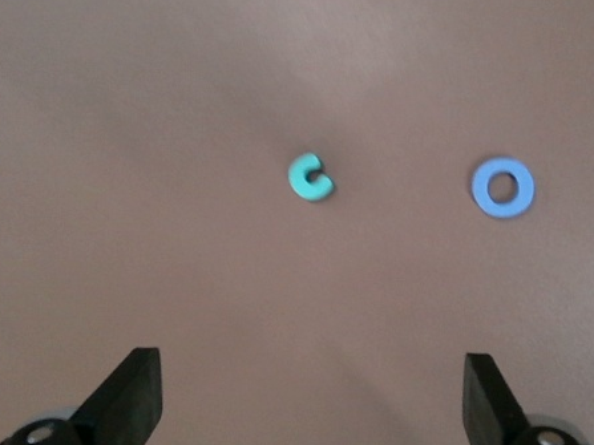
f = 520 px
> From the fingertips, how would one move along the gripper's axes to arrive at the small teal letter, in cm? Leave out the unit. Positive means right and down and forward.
(-1.1, -5.3, 14.4)
